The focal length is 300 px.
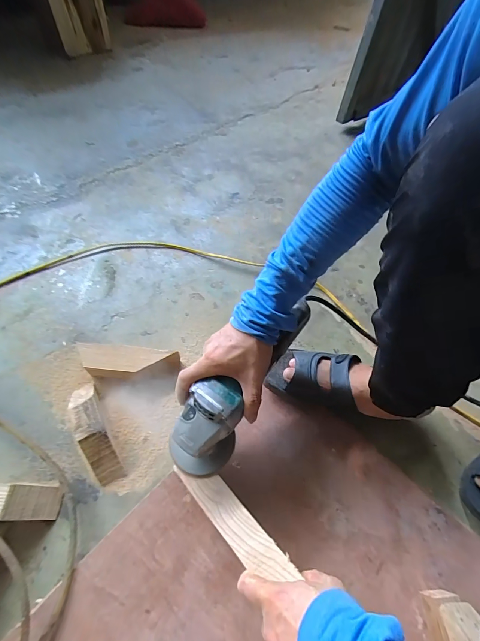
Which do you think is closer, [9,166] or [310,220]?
[310,220]

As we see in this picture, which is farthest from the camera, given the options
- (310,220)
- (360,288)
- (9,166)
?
(9,166)

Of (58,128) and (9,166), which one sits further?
(58,128)

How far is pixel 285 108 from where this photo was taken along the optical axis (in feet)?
4.16

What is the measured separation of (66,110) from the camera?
1.10 meters

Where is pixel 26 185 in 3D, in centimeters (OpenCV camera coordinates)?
(-61.6, -38.8, 85.0)

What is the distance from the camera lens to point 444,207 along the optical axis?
0.17 metres

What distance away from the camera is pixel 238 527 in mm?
358

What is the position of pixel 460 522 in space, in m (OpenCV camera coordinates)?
(0.330, 0.301, 0.441)

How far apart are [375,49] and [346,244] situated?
1081mm

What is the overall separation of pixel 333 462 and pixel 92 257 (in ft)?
2.17

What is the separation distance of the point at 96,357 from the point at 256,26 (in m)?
2.67

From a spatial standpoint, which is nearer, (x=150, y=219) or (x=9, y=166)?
(x=150, y=219)

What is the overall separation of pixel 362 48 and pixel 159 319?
1.15 meters

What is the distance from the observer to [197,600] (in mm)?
363

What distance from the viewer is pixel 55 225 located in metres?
0.76

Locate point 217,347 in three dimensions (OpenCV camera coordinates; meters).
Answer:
(-0.028, 0.034, 0.374)

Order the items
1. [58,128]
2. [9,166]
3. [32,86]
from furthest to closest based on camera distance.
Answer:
[32,86], [58,128], [9,166]

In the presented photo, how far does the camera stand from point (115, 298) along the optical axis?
632mm

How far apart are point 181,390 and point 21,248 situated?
24.02 inches

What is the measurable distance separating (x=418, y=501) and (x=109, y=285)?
2.267 ft

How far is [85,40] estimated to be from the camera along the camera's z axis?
1.49 metres

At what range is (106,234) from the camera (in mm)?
747
